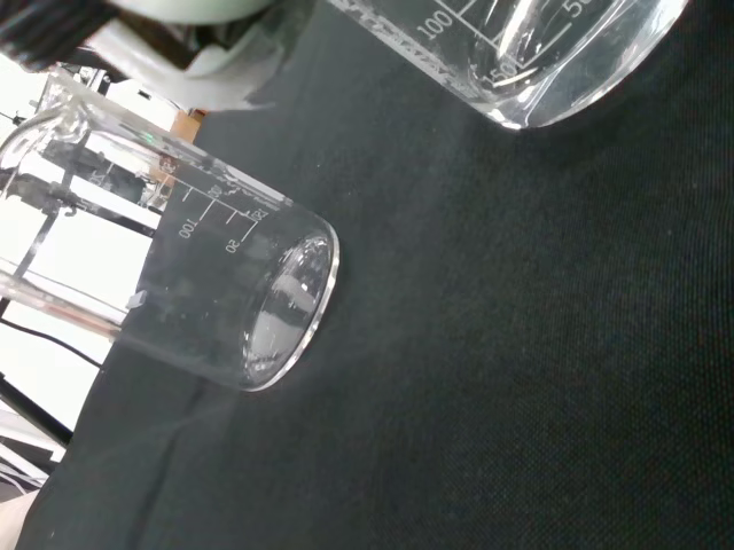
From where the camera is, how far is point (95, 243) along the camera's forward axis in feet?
0.62

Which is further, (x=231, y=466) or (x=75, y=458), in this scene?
(x=75, y=458)

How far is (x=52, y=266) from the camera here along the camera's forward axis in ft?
0.61

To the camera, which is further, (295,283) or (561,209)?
(295,283)

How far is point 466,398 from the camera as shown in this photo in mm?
139

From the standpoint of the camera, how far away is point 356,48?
12.36 inches

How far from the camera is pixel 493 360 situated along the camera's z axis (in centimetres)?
13.7

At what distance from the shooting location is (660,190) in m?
0.12

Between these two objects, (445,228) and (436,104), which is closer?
(445,228)

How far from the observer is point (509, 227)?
15.3 cm

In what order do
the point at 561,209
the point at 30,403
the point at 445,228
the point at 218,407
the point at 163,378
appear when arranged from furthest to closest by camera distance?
the point at 30,403
the point at 163,378
the point at 218,407
the point at 445,228
the point at 561,209

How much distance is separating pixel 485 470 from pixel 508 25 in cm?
8.4

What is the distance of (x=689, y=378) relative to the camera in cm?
10.0

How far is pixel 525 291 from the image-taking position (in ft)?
0.45

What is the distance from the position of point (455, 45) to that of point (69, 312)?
12.5 cm

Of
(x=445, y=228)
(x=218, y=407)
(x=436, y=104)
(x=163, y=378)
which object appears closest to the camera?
(x=445, y=228)

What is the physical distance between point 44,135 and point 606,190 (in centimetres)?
13.2

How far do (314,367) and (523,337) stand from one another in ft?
0.27

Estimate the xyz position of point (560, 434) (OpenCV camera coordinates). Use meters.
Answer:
(0.031, 0.026, 0.115)

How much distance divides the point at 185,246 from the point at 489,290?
9.5cm

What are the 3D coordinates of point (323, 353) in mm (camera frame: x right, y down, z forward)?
(-13, 22, 201)

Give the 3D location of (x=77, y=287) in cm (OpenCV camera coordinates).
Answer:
(-7.9, 0.3, 18.9)

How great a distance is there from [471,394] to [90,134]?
0.390 feet
